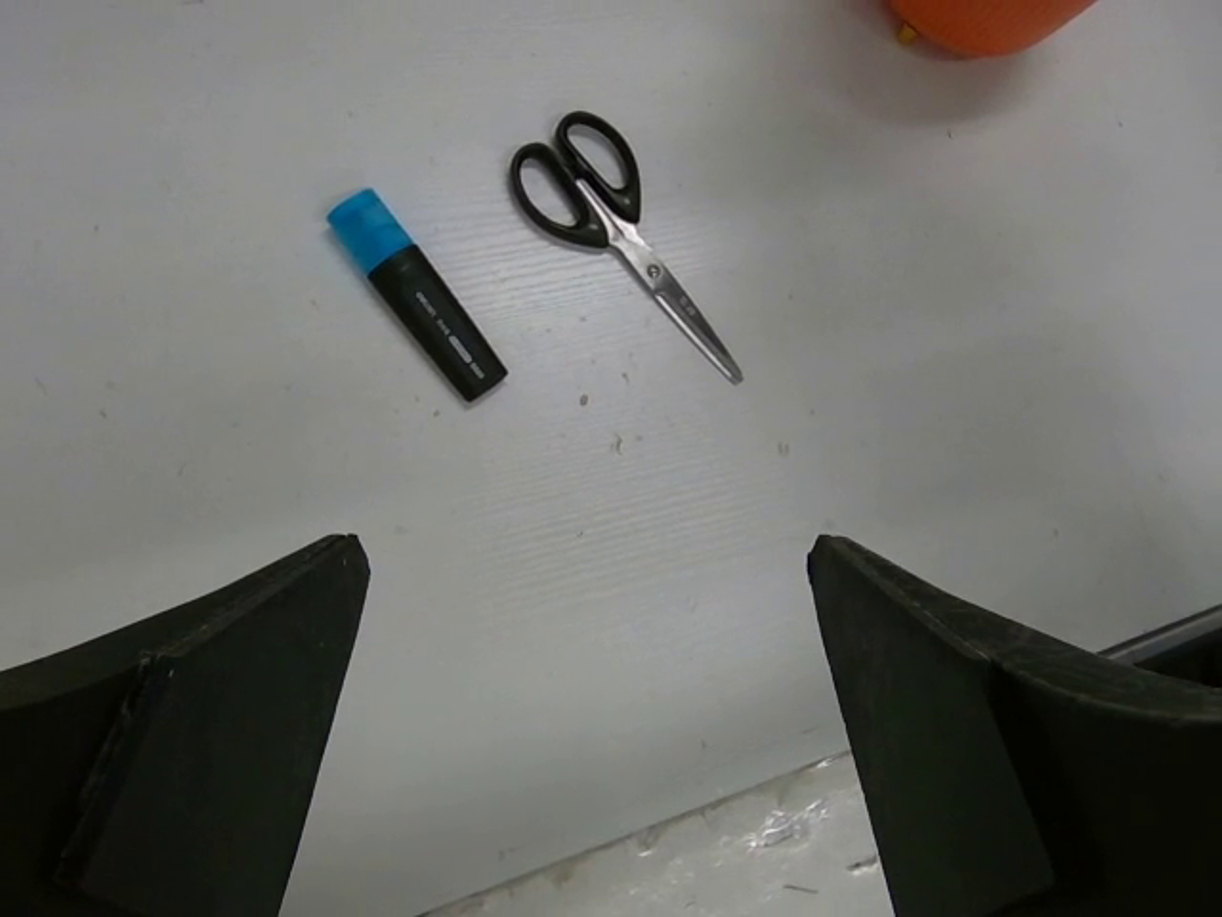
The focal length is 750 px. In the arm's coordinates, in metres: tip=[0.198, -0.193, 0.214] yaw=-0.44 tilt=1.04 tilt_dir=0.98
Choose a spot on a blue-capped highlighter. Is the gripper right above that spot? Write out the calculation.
Blue-capped highlighter: pixel (367, 228)
Going straight down, the gripper lands at: (493, 561)
Offset right in the image ≈ -0.060 m
Offset up in the image ≈ 0.146 m
Image right, in the arm's axes = (cos(yaw), sin(yaw)) = (cos(-0.44), sin(-0.44)) = (0.905, -0.426)
Image up, in the arm's axes = (-sin(yaw), cos(yaw)) = (0.426, 0.905)
Move = offset right × image right + offset up × image up = -0.060 × (0.905, -0.426) + 0.146 × (0.426, 0.905) = (0.008, 0.158) m
Target = tip + move = (0.198, -0.193) + (0.008, 0.158) = (0.206, -0.035) m
Distance to move = √(0.008² + 0.158²) = 0.158 m
Lined up (within 0.02 m)? 0.158 ≥ 0.02, so no
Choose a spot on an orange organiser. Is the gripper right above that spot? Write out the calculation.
Orange organiser: pixel (969, 27)
Going straight down, the gripper lands at: (493, 561)
Offset right in the image ≈ 0.247 m
Offset up in the image ≈ 0.288 m
Image right, in the arm's axes = (cos(yaw), sin(yaw)) = (cos(-0.44), sin(-0.44)) = (0.905, -0.426)
Image up, in the arm's axes = (-sin(yaw), cos(yaw)) = (0.426, 0.905)
Move = offset right × image right + offset up × image up = 0.247 × (0.905, -0.426) + 0.288 × (0.426, 0.905) = (0.346, 0.155) m
Target = tip + move = (0.198, -0.193) + (0.346, 0.155) = (0.544, -0.038) m
Distance to move = √(0.346² + 0.155²) = 0.379 m
Lined up (within 0.02 m)? 0.379 ≥ 0.02, so no
